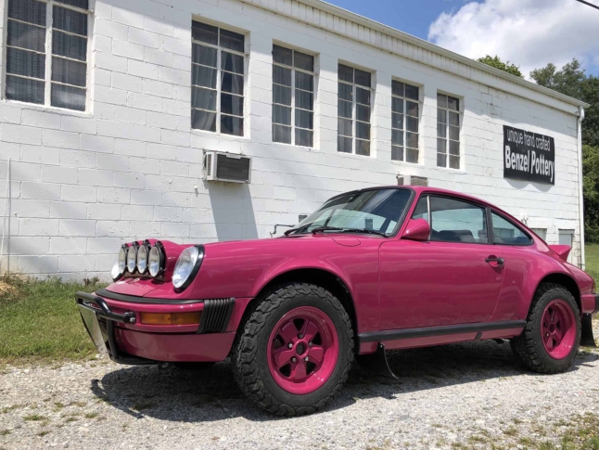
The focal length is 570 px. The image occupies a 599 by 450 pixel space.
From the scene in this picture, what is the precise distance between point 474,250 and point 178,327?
2.45 metres

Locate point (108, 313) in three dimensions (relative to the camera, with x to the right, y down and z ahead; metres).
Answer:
(-1.15, 0.53, 3.42)

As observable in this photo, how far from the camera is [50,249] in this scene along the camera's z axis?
26.7 ft

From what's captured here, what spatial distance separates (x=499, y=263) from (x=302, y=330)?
187 centimetres

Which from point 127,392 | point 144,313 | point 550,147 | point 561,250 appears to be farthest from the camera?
point 550,147

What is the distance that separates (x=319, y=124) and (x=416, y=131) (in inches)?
126

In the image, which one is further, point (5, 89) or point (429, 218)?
point (5, 89)

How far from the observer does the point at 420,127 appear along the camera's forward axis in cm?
1346

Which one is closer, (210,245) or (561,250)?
(210,245)

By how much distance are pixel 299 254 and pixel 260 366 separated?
28.9 inches

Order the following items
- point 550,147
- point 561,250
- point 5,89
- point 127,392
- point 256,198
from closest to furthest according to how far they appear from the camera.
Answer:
point 127,392 → point 561,250 → point 5,89 → point 256,198 → point 550,147

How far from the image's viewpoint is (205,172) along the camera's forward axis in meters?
9.72

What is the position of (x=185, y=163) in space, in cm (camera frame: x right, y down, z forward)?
(-190, -103, 951)

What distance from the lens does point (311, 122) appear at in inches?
452

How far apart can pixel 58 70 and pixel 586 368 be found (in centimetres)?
791

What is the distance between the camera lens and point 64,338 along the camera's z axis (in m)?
5.48

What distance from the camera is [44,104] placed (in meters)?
8.28

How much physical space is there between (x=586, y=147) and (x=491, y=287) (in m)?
46.4

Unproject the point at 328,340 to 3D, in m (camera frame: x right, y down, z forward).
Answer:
(0.19, 0.74, 3.64)

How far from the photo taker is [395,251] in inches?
157

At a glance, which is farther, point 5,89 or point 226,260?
point 5,89

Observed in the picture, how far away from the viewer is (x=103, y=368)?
15.5 ft

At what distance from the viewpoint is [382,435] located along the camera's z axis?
3230 mm
